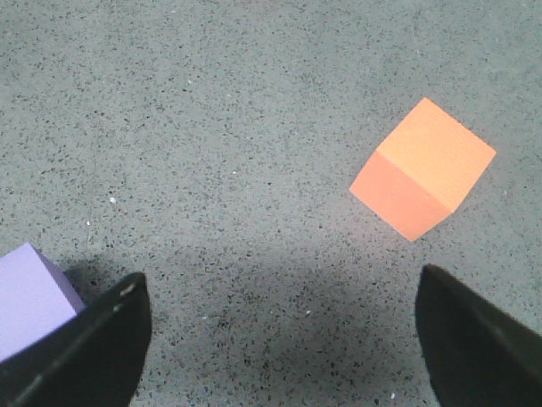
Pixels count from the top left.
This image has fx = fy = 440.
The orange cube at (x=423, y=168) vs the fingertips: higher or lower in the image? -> The orange cube at (x=423, y=168) is higher in the image.
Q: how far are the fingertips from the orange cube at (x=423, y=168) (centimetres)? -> Approximately 18.4 cm.
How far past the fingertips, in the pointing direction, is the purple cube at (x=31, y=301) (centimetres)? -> 7.5 cm in the pointing direction.
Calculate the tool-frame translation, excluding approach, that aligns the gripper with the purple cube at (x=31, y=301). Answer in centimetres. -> Go 12.1 cm left and 5.4 cm down.
